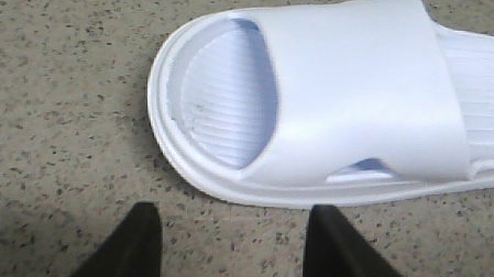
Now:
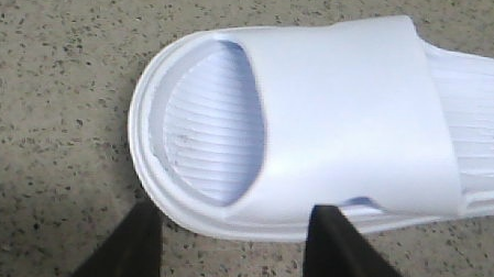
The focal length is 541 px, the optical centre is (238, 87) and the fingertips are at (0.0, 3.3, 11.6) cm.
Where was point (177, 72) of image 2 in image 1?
[193, 46]
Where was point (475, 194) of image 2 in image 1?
[484, 161]
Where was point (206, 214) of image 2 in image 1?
[222, 176]
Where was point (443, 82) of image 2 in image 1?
[452, 61]
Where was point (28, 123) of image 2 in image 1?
[52, 97]
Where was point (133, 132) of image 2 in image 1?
[152, 101]
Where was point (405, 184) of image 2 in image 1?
[414, 147]
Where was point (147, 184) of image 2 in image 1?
[166, 147]
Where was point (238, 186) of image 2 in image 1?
[252, 152]
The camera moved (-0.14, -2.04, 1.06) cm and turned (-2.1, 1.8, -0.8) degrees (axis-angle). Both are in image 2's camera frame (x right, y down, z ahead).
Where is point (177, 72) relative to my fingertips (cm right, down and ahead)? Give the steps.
Match in image 1: (193, 46)
Lens distortion: small
With the camera's turn undone = (193, 46) rotated by (2.1, -1.8, 0.8) degrees = (176, 25)
Disparity in y = 25 - 72 = -47 px
Pixels from centre = 25 - 87 = -62 px
Depth = (focal length * move down - pixels from centre * move ahead) / disparity = (541 * (-2.04) - (-62) * 1.06) / (-47) = (-1103.64 - (-65.72)) / (-47) = -1037.92 / (-47) = 22.1 cm
Right of the camera = (x - centre x) * depth / focal length = (177 - 238) * 22.1 / 541 = -2.5 cm
Down from the camera = (y - centre y) * depth / focal length = (72 - 87) * 22.1 / 541 = -0.6 cm
From the fingertips = (right, down, depth) - fingertips = (-2.5, -0.6, 22.1) - (0.0, 3.3, 11.6) = (-2.5, -3.9, 10.5) cm
Between the fingers? no
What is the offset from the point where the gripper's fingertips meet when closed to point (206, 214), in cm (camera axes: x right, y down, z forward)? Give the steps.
Match in image 1: (222, 176)
Lens distortion: small
With the camera's turn undone = (222, 176) rotated by (2.1, -1.8, 0.8) degrees = (204, 156)
Disparity in y = 156 - 214 = -58 px
Pixels from centre = 156 - 87 = 69 px
Depth = (focal length * move down - pixels from centre * move ahead) / disparity = (541 * (-2.04) - 69 * 1.06) / (-58) = (-1103.64 - 73.14) / (-58) = -1176.78 / (-58) = 20.3 cm
Right of the camera = (x - centre x) * depth / focal length = (206 - 238) * 20.3 / 541 = -1.2 cm
Down from the camera = (y - centre y) * depth / focal length = (214 - 87) * 20.3 / 541 = 4.8 cm
From the fingertips = (right, down, depth) - fingertips = (-1.2, 4.8, 20.3) - (0.0, 3.3, 11.6) = (-1.2, 1.5, 8.7) cm
Between the fingers? no
